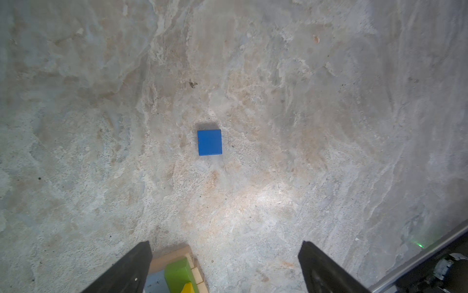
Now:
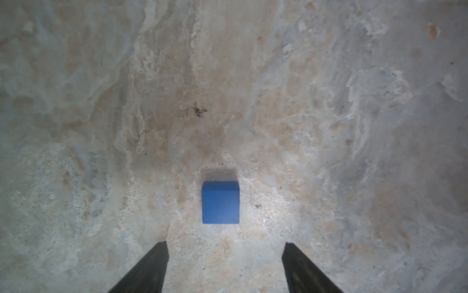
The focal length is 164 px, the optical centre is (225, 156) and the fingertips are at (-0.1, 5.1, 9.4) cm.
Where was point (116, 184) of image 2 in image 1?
[136, 136]
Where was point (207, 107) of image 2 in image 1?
[197, 81]
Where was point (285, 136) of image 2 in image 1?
[246, 99]
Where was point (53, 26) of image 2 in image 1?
[97, 31]
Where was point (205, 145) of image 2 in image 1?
[197, 106]
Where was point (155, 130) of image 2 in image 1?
[164, 97]
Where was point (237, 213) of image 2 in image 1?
[221, 151]
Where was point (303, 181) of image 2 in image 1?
[259, 127]
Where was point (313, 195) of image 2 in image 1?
[266, 136]
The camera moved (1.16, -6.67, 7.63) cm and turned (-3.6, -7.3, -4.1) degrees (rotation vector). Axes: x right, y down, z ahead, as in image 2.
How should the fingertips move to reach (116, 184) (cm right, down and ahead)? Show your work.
In image 1: (136, 136)
Lens distortion: small
Corrected for the turn = (136, 136) rotated by (3.6, 7.3, 4.1) degrees = (163, 122)
Shift in y = 122 − 184 = -62 px
Pixels from centre = 122 − 156 = -34 px
Depth = (focal length × move down − pixels from centre × move ahead) / shift = (164 × (-6.67) − (-34) × 7.63) / (-62) = (-1093.88 − (-259.42)) / (-62) = -834.46 / (-62) = 13.5 cm
Right of the camera ≈ -9.0 cm
Down from the camera ≈ 2.1 cm
Offset = (right, down, depth) − fingertips = (-9.0, 2.1, 13.5) − (-0.1, 5.1, 9.4) = (-8.9, -3.0, 4.1) cm
Between the fingers? no
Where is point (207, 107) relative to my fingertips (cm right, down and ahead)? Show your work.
In image 1: (197, 81)
Lens distortion: small, but non-square pixels can throw off triangulation
Estimated depth ≈ 12.8 cm
Right of the camera ≈ -1.5 cm
Down from the camera ≈ -3.6 cm
Offset = (right, down, depth) − fingertips = (-1.5, -3.6, 12.8) − (-0.1, 5.1, 9.4) = (-1.4, -8.7, 3.4) cm
Between the fingers? no
